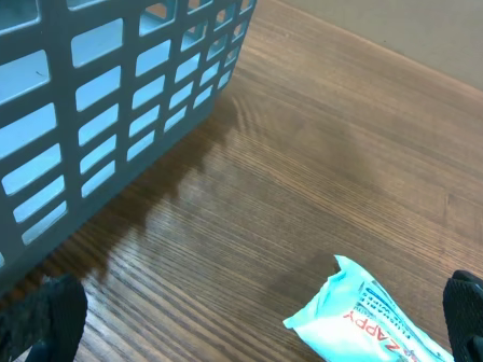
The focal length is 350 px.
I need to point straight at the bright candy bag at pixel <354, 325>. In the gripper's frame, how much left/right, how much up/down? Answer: Move 48 mm right and 87 mm down.
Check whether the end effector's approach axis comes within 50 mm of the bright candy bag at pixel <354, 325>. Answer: no
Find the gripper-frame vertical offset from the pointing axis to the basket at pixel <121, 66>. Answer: It's 45 mm up in the gripper's frame.
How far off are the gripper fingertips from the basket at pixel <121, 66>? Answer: 119 mm from the fingertips.
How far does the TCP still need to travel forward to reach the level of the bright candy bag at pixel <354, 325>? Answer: Close to 61 mm.
